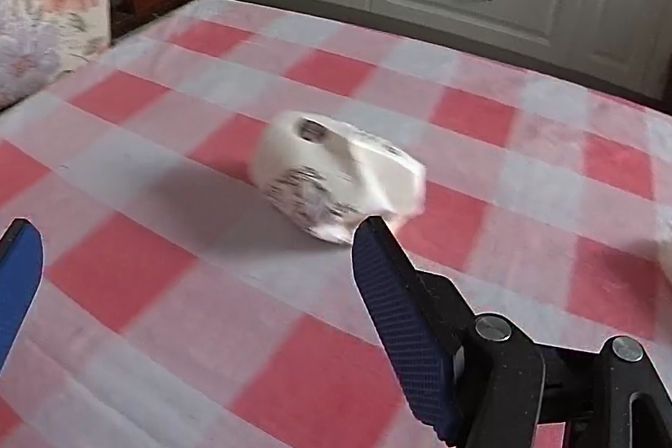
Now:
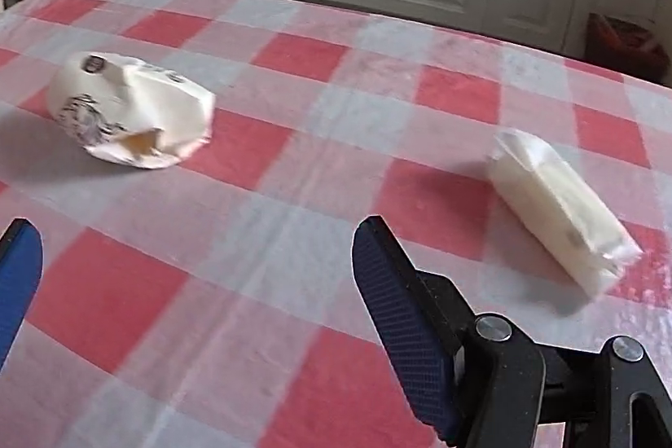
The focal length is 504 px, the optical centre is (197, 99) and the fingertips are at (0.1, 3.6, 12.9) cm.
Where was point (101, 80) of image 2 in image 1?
[322, 150]
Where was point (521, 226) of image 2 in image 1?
out of view
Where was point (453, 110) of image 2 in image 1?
[618, 184]
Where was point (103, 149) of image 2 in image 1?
[327, 230]
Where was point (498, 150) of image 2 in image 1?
[667, 233]
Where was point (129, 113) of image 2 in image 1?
[360, 193]
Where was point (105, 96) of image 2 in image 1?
[331, 171]
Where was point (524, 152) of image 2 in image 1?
out of view
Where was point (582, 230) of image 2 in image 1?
out of view
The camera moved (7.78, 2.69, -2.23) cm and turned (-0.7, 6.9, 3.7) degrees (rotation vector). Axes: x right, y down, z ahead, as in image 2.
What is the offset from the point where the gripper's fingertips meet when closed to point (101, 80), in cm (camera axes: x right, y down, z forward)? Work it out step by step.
Same point in image 1: (322, 150)
Lens distortion: small
With the camera's turn undone = (322, 150) rotated by (0.7, -6.9, -3.7) degrees = (262, 137)
Parallax in x = 262 - 101 = 161 px
Pixels from centre = 262 - 197 = 65 px
Depth = (focal length × move right - pixels from centre × move ahead) / parallax = (504 × 7.78 - 65 × (-2.23)) / 161 = (3921.12 - (-144.95)) / 161 = 4066.07 / 161 = 25.3 cm
Right of the camera = (x - centre x) × depth / focal length = (101 - 197) × 25.3 / 504 = -4.8 cm
Down from the camera = (y - centre y) × depth / focal length = (80 - 99) × 25.3 / 504 = -1.0 cm
Offset = (right, down, depth) - fingertips = (-4.8, -1.0, 25.3) - (0.1, 3.6, 12.9) = (-4.9, -4.6, 12.4) cm
Between the fingers? no
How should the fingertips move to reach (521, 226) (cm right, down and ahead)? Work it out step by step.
Same point in image 1: out of view, so can't triangulate
Depth by eye ≈ 20.0 cm
Right of the camera ≈ 15.6 cm
Down from the camera ≈ 6.1 cm
Offset = (right, down, depth) - fingertips = (15.6, 6.1, 20.0) - (0.1, 3.6, 12.9) = (15.5, 2.5, 7.1) cm
Between the fingers? no
